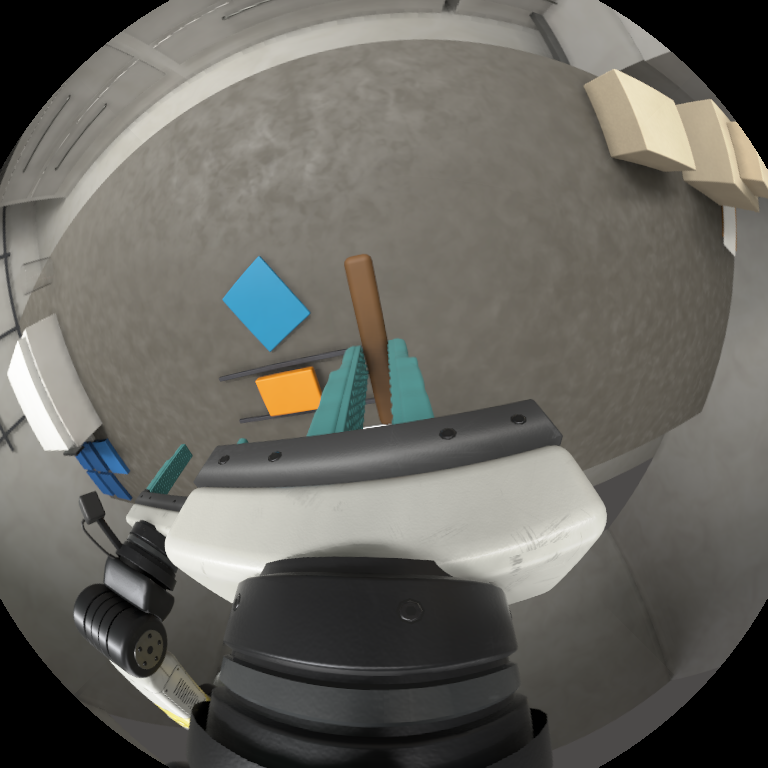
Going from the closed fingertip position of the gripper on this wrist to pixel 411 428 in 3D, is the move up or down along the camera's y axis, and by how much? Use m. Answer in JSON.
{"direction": "down", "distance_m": 0.031}

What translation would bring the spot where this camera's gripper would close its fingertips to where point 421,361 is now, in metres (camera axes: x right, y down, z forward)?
(0.078, -0.026, 0.329)

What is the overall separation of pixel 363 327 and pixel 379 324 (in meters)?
0.011

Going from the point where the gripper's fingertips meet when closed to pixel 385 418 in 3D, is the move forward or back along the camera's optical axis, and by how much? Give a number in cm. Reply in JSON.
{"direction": "forward", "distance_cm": 2.0}

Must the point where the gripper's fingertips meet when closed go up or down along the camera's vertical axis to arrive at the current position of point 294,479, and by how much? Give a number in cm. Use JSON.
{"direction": "down", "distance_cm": 4.3}

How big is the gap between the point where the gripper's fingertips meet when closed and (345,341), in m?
0.322

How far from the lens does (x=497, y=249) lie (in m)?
0.408

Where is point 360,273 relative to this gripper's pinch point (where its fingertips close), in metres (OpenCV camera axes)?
(-0.010, -0.050, -0.031)

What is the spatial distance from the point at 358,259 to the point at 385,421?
0.121 m

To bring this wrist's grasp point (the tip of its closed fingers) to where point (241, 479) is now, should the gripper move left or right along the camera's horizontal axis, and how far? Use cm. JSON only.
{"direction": "left", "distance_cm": 3.7}

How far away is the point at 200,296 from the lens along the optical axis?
43.6 centimetres

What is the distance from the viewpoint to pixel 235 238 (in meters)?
0.388

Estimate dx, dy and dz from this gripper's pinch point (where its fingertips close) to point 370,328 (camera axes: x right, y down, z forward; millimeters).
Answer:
(-5, -18, -14)

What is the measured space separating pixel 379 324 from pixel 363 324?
10mm

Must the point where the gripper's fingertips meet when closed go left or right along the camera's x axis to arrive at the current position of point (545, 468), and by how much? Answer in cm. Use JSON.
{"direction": "right", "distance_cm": 4.0}

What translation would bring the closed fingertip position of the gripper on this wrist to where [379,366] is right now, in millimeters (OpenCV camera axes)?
(1, 6, -1)

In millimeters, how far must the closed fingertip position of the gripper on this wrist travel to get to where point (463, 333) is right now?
349

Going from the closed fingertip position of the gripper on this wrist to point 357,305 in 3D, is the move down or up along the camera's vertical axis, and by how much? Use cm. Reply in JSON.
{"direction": "up", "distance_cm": 3.2}

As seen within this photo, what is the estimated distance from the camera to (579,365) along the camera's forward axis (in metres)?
0.518

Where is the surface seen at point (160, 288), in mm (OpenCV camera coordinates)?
(-500, -214, 417)
